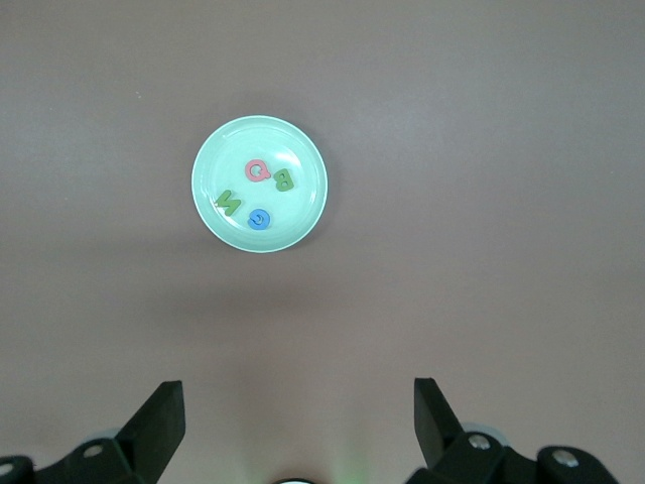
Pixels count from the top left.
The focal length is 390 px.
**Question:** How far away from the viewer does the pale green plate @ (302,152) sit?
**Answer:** Approx. 57.6 cm.

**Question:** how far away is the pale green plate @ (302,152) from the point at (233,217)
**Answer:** Approx. 14.4 cm.

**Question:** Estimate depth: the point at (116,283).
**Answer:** Approx. 62.3 cm.

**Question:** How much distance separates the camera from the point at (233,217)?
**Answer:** Approx. 59.6 cm.

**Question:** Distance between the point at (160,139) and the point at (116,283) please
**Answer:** Approx. 24.1 cm.

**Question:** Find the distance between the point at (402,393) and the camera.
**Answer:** Approx. 65.0 cm.

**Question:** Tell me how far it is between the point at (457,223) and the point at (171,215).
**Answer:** Approx. 44.0 cm.

